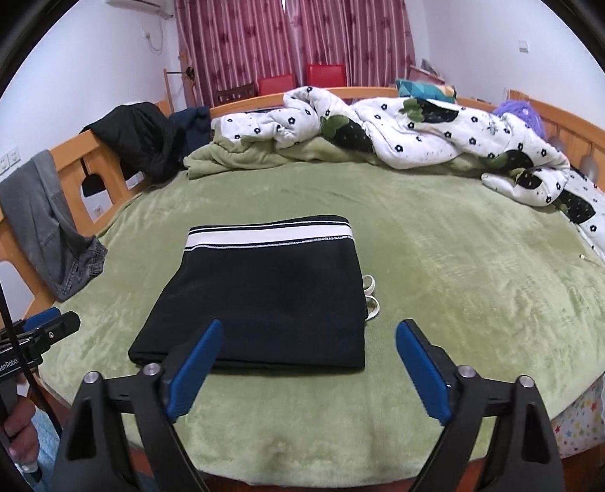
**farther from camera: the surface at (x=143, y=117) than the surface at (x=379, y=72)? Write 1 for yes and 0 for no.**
0

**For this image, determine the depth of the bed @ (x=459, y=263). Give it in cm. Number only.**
36.2

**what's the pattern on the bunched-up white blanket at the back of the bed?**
it has small black flower-like shapes and bigger dark green and black patches on it.

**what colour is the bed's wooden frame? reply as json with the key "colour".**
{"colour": "light orange-brown"}

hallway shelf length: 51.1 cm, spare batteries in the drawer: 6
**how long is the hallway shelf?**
the hallway shelf is 51.1 cm long.

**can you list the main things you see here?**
there's a bed with a green cover, a folded black garment, a bunched-up patterned blanket, some clothes hung over the bed rail, curtains, red chair backs and a gripper with blue pads.

